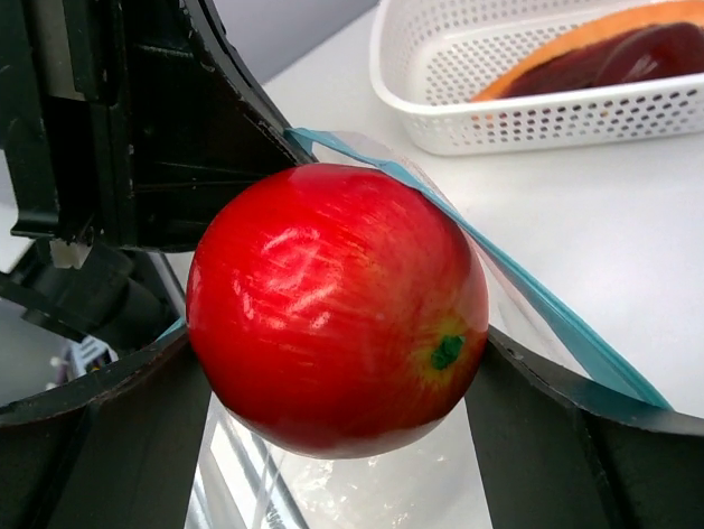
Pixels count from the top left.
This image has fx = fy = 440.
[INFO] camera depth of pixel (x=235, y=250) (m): 0.101
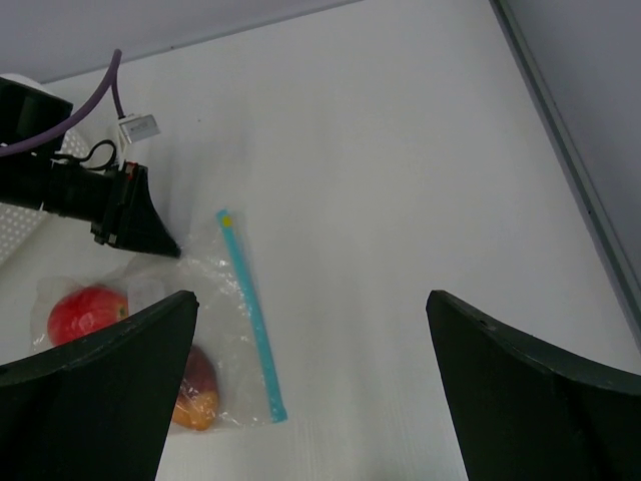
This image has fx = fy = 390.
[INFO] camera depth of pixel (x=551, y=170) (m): 0.466
